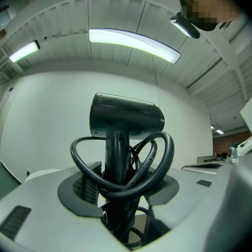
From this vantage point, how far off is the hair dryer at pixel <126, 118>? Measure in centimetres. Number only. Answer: 10.6
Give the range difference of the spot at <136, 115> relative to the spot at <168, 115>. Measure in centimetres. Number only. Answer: -108.6
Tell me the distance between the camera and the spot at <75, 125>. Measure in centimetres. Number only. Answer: 81.8
